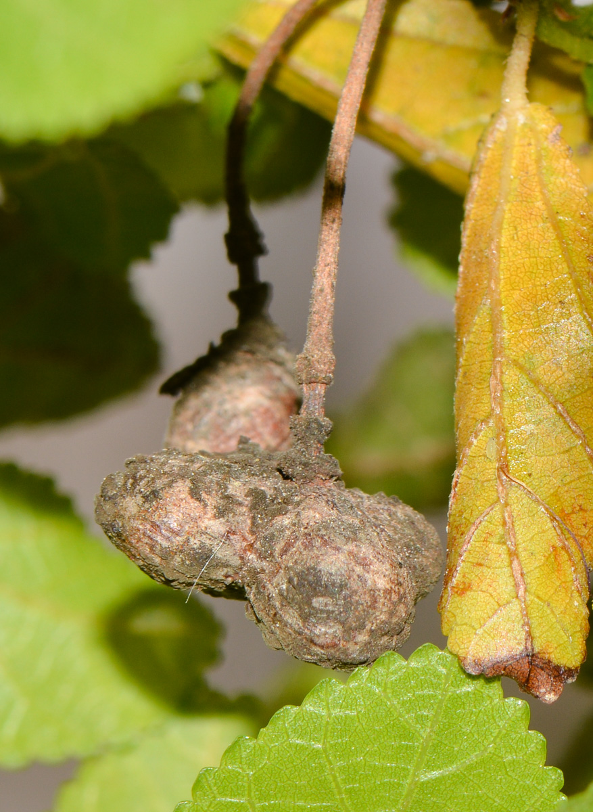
**Question:** Along whichever side is longest, how long is the woody brown fruit at pixel (279, 545)?
**Answer:** Looks like 1.9 cm.

**Question:** Work out how far the woody brown fruit at pixel (279, 545) is from the camera's viewpoint.
**Answer:** The camera is 6.7 cm from the woody brown fruit at pixel (279, 545).

